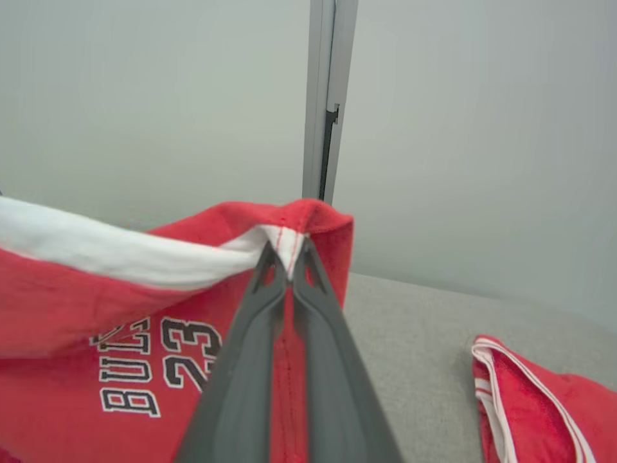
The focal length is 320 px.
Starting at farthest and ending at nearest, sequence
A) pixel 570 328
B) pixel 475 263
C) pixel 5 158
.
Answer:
pixel 5 158, pixel 475 263, pixel 570 328

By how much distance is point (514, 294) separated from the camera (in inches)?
26.75

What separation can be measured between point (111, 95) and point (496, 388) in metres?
0.781

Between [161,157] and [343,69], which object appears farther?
[161,157]

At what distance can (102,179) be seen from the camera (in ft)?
2.506

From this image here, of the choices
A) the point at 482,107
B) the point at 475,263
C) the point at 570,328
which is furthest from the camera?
the point at 475,263

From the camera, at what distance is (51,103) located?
2.178ft

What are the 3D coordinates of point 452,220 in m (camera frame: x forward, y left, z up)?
(0.617, -0.276, 0.021)

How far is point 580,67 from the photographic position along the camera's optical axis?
0.430 metres

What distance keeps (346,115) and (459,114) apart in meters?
0.178

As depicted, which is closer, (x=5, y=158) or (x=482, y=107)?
(x=482, y=107)

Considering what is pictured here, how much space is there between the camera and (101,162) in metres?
0.734

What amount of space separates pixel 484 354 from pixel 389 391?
90mm

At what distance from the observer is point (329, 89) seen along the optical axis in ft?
1.740

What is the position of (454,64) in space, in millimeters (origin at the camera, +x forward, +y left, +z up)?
(464, -214, 245)

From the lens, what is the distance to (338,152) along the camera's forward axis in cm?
58.7

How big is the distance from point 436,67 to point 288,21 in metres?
0.235

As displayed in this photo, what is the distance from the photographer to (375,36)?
46.6cm

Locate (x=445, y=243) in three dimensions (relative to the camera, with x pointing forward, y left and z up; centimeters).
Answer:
(64.9, -27.6, -2.3)

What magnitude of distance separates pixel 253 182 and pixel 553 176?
0.538 m

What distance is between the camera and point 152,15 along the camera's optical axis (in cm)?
51.2

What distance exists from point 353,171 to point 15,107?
0.812 meters
